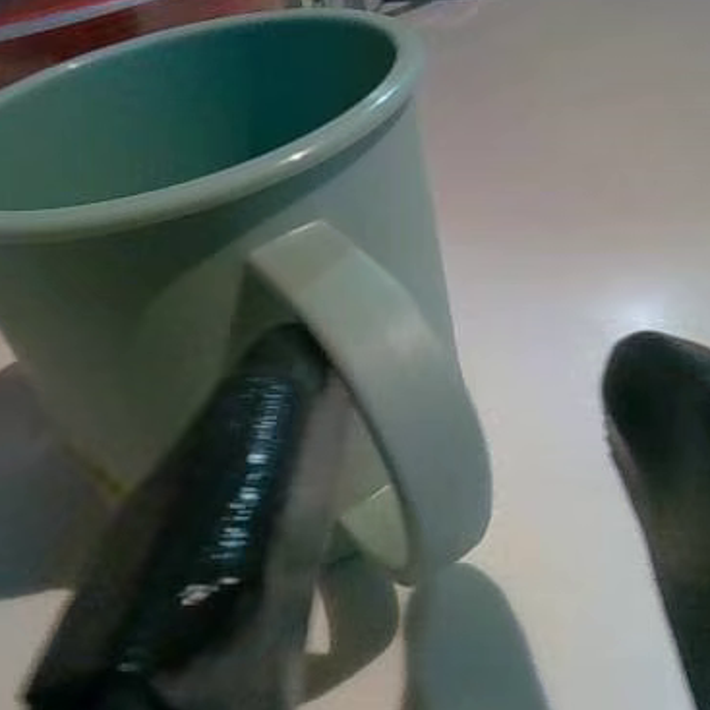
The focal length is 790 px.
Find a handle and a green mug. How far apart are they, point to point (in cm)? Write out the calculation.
Handle: at (391, 360), depth ~ 9.3 cm
Green mug: at (190, 188), depth ~ 10.0 cm
Offset across the image ~ 3.3 cm
Depth offset = 10.0 - 9.3 = 0.7 cm
Total distance = sqrt(offset across the image**2 + depth offset**2) = sqrt(3.3**2 + 0.7**2) = 3.4 cm
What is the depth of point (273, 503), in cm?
6.6
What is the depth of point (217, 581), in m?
0.060
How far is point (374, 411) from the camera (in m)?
0.090
